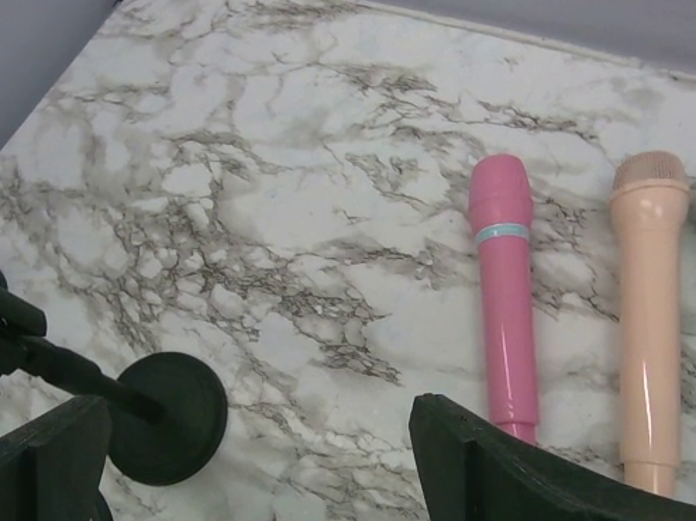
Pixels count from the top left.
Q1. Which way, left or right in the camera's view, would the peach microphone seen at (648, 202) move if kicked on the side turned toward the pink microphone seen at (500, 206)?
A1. right

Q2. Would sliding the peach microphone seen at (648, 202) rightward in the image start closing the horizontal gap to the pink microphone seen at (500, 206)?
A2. no

